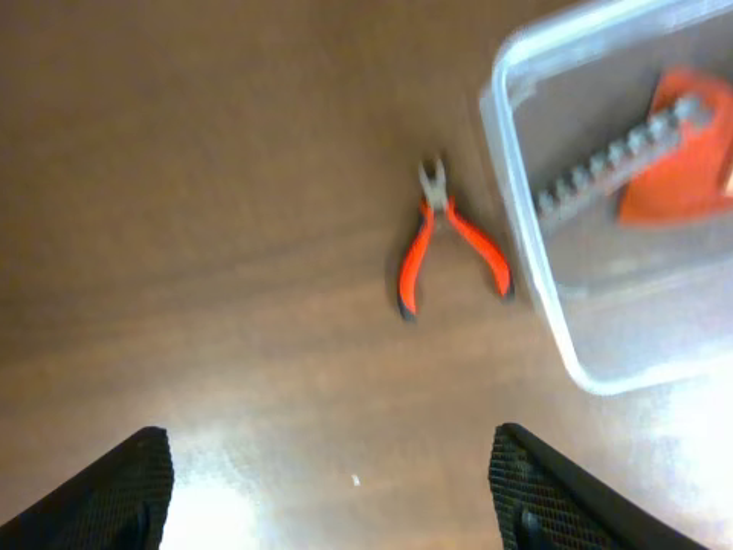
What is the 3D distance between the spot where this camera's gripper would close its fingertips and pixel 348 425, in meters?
0.30

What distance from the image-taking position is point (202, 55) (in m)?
0.33

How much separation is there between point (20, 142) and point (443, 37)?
1.029 ft

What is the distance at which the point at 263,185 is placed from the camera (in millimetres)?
351

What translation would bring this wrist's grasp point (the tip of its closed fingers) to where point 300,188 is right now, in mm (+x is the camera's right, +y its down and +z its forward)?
(-40, -95, 256)

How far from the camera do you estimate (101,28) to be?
332 millimetres

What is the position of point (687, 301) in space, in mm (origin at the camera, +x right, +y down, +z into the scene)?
(224, 19, 359)

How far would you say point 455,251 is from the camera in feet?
1.17

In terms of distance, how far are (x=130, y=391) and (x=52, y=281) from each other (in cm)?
10.6

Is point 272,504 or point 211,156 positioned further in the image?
point 272,504

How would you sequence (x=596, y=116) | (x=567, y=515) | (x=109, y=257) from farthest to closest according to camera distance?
1. (x=109, y=257)
2. (x=596, y=116)
3. (x=567, y=515)

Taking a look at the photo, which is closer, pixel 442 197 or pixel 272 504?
pixel 442 197

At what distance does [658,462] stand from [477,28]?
34.2 centimetres

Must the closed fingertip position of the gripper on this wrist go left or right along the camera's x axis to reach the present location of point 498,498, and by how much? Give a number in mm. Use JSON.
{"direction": "right", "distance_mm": 32}

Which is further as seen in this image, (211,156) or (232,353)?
(232,353)

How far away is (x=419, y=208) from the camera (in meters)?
0.35

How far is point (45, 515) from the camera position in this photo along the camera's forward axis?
0.06 metres

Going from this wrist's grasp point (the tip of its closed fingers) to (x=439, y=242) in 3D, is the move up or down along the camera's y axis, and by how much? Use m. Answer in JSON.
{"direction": "up", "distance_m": 0.057}

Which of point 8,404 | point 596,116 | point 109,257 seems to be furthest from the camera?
point 8,404

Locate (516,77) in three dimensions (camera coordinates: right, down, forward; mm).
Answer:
(98, -130, 331)

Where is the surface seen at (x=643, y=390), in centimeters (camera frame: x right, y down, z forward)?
(20.2, 8.5, 37.4)

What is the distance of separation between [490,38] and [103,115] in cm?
27.4

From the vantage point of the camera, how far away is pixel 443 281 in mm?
361

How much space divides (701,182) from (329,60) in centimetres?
25.8

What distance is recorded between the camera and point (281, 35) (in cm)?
33.0

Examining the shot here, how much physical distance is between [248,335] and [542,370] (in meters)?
0.22

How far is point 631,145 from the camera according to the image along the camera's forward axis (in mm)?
323
